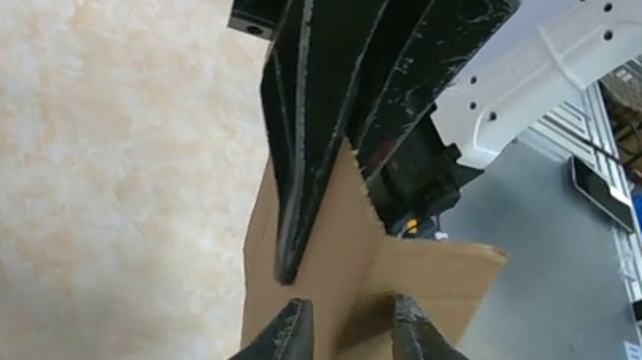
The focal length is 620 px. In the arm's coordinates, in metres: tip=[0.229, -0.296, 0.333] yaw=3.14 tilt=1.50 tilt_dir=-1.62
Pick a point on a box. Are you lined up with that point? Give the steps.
Box: at (355, 267)
Spot straight below the gripper: (340, 320)
Offset right in the picture ≈ 0.001 m
Offset up in the picture ≈ 0.013 m
Picture right, in the arm's axes = (cos(yaw), sin(yaw)) = (cos(3.14), sin(3.14)) = (-1.000, 0.002)
Picture up, in the arm's axes = (-sin(yaw), cos(yaw)) = (-0.002, -1.000)
Move = offset right · picture right + offset up · picture up = 0.001 · (-1.000, 0.002) + 0.013 · (-0.002, -1.000) = (-0.001, -0.013) m
Goal = tip + move = (0.229, -0.296) + (-0.001, -0.013) = (0.228, -0.309) m
Length of the move = √((-0.001)² + (-0.013)²) = 0.013 m
Lined up (within 0.02 m)? 0.013 < 0.02, so yes
